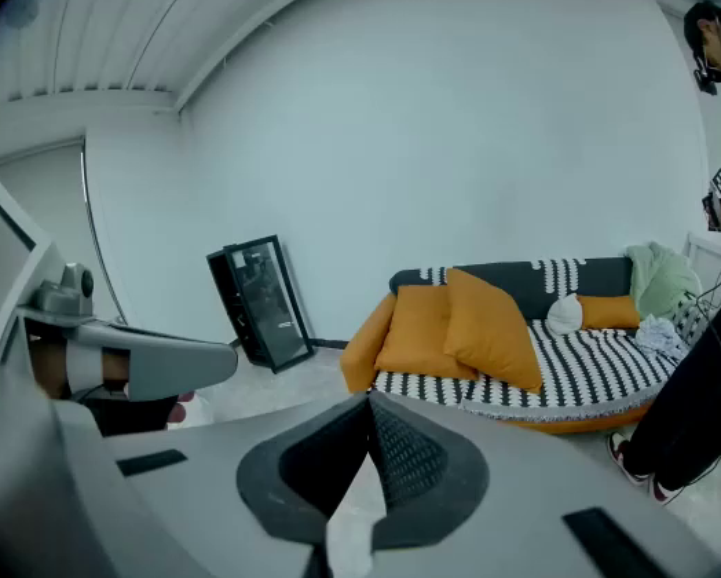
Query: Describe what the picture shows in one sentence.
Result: A wide-angle view past a gripper shows a white-walled room with a cushioned couch, a dark glass-fronted cabinet leaning at an angle in the view, and a person partly visible at the right edge.
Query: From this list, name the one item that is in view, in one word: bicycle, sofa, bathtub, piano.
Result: Sofa
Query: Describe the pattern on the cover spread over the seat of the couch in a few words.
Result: Black and white stripes
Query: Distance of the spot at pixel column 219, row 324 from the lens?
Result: 210.3 centimetres.
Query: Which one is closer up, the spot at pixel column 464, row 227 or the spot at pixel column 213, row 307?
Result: The spot at pixel column 464, row 227.
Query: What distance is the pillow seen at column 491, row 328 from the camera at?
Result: 60.8 centimetres.
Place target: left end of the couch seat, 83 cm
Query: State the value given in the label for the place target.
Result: The value given for the place target is 83 cm.
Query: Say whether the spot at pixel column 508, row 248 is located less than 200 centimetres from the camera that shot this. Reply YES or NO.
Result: YES.
